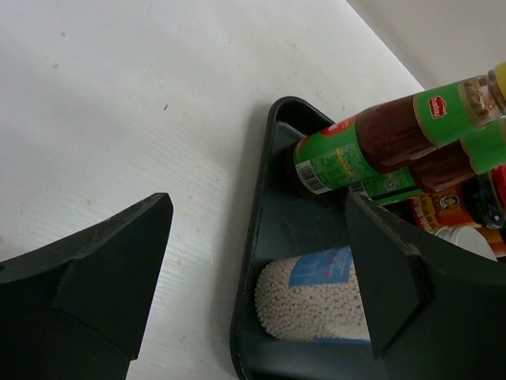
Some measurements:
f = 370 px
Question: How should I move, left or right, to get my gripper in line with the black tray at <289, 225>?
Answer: Right, I think.

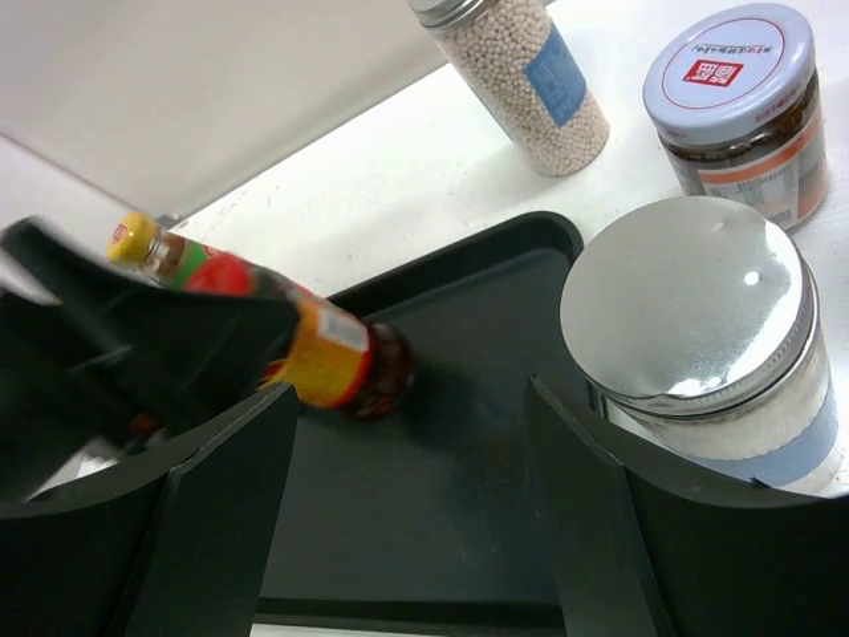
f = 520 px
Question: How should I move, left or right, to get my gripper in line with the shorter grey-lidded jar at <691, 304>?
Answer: Right, I think.

